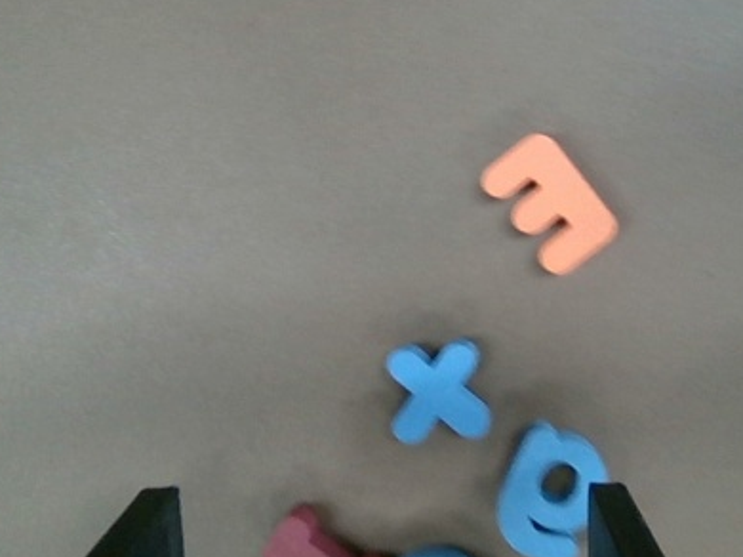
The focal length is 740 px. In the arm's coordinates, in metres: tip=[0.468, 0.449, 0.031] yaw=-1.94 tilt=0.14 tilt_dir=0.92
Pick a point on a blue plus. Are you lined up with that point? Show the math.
Blue plus: at (439, 390)
Going straight down, the gripper lands at: (408, 447)
Gap right in the image ≈ 0.009 m
Gap up in the image ≈ 0.018 m
Image right, in the arm's axes = (cos(yaw), sin(yaw)) = (cos(-1.94), sin(-1.94)) = (-0.361, -0.933)
Image up, in the arm's axes = (-sin(yaw), cos(yaw)) = (0.933, -0.361)
Move = gap right * image right + gap up * image up = 0.009 * (-0.361, -0.933) + 0.018 * (0.933, -0.361) = (0.014, -0.015) m
New position = tip + move = (0.468, 0.449) + (0.014, -0.015) = (0.482, 0.434) m
Distance to move = sqrt(0.014^2 + (-0.015)^2) = 0.021 m
Lined up (within 0.02 m)? 0.021 >= 0.02, so no
